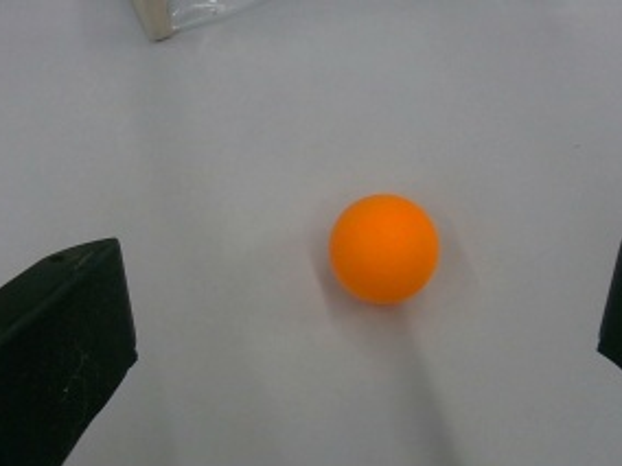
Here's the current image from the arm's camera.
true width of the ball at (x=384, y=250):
3.9 centimetres
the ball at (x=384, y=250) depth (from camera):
16.1 centimetres
